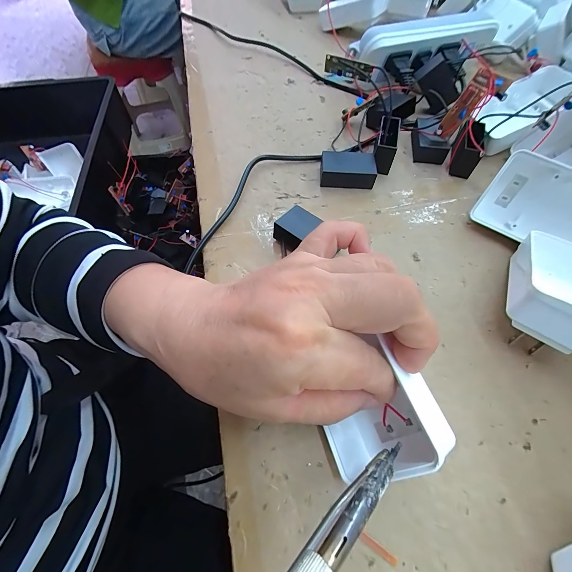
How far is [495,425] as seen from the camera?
167mm

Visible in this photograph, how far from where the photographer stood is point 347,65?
10.11 inches

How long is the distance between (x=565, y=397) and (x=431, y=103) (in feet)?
1.029

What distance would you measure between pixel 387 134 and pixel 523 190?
0.128 m

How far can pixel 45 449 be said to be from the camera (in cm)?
24.2

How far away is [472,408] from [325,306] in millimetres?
132

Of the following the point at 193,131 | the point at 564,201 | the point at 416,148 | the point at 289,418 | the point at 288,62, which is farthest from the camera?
the point at 288,62

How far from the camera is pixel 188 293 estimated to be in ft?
0.485

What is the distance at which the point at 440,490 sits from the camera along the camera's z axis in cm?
15.1

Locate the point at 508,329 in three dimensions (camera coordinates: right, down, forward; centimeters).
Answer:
(15.1, 2.9, 19.5)

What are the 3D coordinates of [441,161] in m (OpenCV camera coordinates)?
(0.152, -0.122, 0.280)

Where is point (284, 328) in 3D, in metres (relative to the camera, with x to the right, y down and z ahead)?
(0.000, 0.015, 0.102)

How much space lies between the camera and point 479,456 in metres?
0.159

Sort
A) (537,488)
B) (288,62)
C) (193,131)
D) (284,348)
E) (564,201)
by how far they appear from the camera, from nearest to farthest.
(284,348) < (537,488) < (564,201) < (193,131) < (288,62)

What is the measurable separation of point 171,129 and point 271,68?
1.532 metres

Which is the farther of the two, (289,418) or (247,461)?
(247,461)

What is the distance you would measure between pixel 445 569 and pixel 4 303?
1.058ft

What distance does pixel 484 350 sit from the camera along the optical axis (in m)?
0.190

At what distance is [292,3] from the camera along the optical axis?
503mm

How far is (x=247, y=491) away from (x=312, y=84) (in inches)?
16.63

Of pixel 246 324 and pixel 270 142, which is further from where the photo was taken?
pixel 270 142

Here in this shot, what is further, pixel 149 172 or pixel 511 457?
pixel 149 172

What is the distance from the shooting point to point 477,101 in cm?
24.9
